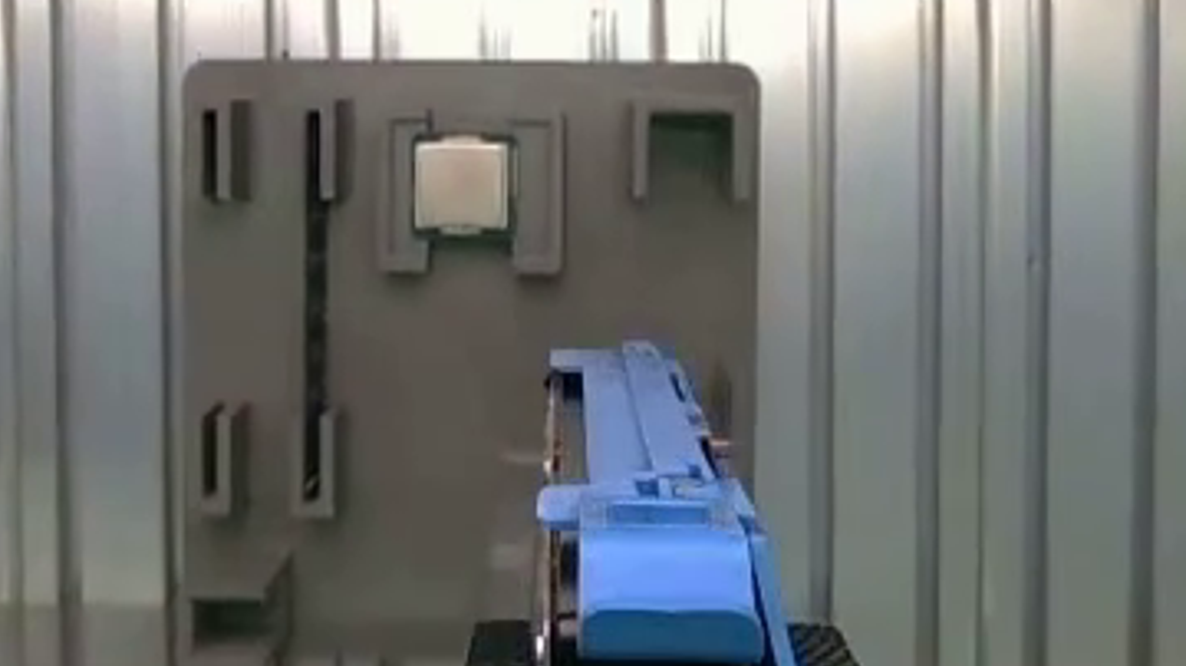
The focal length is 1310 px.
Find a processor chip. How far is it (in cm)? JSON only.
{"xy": [459, 182], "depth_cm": 45.8}
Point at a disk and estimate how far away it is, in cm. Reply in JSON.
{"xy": [647, 509], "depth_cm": 13.7}
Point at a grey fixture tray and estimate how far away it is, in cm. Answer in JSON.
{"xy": [258, 555], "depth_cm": 46.9}
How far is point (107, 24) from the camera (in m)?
0.48
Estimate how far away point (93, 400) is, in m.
0.48
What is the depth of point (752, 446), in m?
0.47
